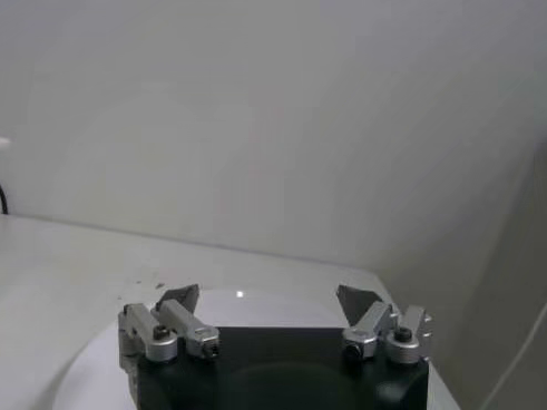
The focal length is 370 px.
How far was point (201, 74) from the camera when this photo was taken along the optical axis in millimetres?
559

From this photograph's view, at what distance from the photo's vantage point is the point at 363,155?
1.964 feet

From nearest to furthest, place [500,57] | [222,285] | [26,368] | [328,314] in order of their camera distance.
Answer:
[26,368] → [328,314] → [222,285] → [500,57]

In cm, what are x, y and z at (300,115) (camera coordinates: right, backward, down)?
(4.0, -57.9, -13.9)

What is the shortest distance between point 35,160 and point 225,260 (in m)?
0.358

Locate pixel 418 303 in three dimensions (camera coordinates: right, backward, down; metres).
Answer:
(0.262, -0.683, 0.179)

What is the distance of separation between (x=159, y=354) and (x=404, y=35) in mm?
562

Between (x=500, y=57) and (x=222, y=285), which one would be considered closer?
(x=222, y=285)

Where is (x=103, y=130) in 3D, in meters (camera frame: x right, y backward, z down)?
(-0.275, -0.579, -0.119)

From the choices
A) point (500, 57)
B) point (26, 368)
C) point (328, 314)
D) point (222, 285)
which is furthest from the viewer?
point (500, 57)

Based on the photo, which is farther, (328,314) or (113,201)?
(113,201)

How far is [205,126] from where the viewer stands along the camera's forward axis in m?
0.581

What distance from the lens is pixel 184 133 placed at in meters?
0.583

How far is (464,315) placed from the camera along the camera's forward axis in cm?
68.8

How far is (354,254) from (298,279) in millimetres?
130

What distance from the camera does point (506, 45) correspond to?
55.6 cm

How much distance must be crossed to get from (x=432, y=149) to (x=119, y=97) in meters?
0.500

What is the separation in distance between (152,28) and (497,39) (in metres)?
0.506

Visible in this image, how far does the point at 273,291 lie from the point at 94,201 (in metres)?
0.342

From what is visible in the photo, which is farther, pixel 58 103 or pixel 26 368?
pixel 58 103

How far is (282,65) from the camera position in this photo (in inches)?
21.94

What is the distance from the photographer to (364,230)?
637mm

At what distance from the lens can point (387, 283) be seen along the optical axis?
669 mm
